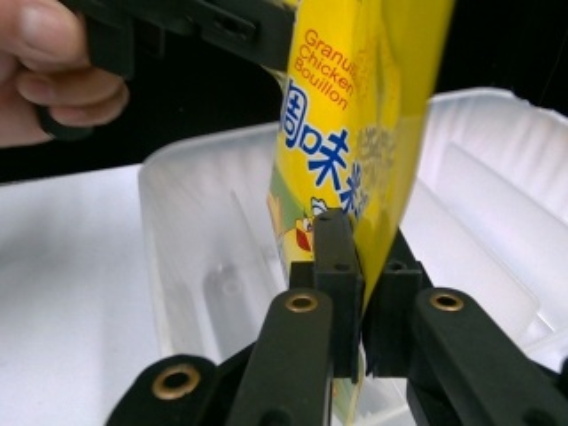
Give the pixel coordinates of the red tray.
I can't spot any red tray.
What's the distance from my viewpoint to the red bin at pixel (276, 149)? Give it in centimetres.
I can't see the red bin here.
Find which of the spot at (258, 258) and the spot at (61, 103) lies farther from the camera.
My answer is the spot at (258, 258).
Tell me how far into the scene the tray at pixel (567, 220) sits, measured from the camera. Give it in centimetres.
Maybe 22 cm.
